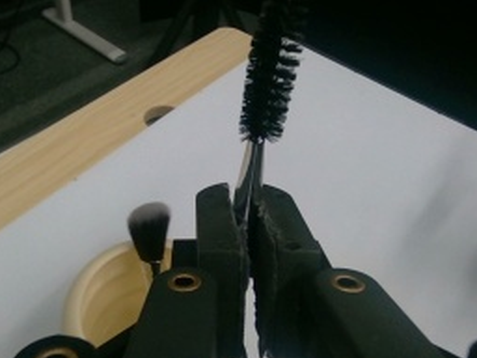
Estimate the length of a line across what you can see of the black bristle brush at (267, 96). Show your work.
Physical size ≈ 1.1 cm
Opposite edges: (244, 92), (288, 101)
Size in the image = sqrt((288 - 244)^2 + (101 - 92)^2) = 45 px
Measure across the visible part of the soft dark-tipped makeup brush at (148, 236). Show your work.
Physical size ≈ 3.4 cm
Opposite edges: (148, 206), (148, 263)
Size in the image = 263 - 206 = 57 px
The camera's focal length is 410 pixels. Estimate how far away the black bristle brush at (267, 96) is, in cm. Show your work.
Distance = focal length * physical size / size in the image = 410 * 1.1 / 45 = 10.0 cm
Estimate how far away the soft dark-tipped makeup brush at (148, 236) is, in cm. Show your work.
Distance = focal length * physical size / size in the image = 410 * 3.4 / 57 = 24.5 cm
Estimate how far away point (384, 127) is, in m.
0.502
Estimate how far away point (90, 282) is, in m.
0.234
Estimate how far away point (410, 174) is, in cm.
45.5
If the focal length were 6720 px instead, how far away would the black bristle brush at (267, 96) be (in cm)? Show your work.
Distance = focal length * physical size / size in the image = 6720 * 1.1 / 45 = 164.3 cm
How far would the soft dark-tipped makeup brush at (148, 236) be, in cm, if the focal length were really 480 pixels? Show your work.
Distance = focal length * physical size / size in the image = 480 * 3.4 / 57 = 28.6 cm
